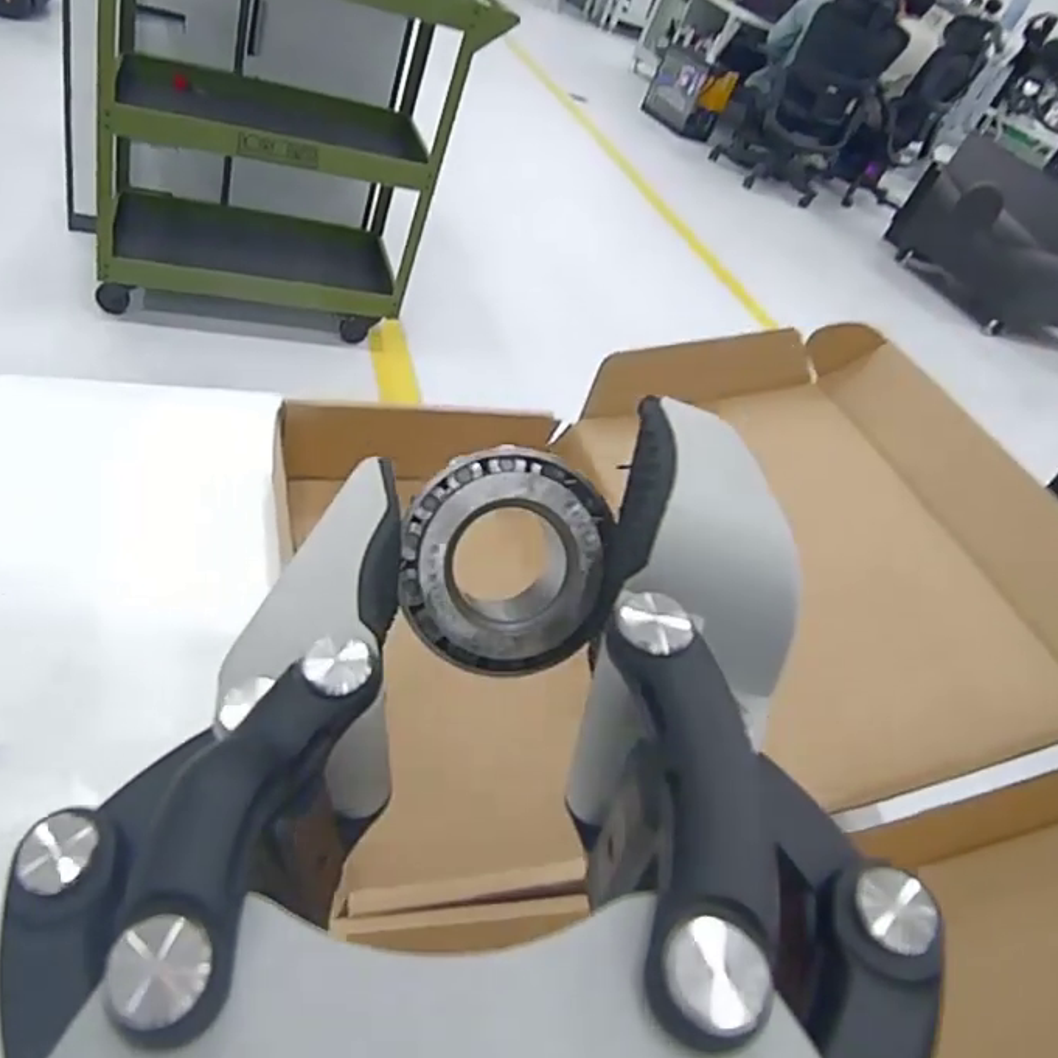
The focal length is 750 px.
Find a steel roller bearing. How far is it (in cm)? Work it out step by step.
Location: (519, 633)
Edge pixels: (501, 675), (509, 448)
Apparent size = √((509 − 501)² + (675 − 448)²) = 227 px
True size ≈ 3.6 cm
Distance = focal length × true size / apparent size = 750 × 3.6 / 227 = 11.9 cm
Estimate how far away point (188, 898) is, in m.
0.063
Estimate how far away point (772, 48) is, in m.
3.207
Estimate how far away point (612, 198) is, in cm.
283.2
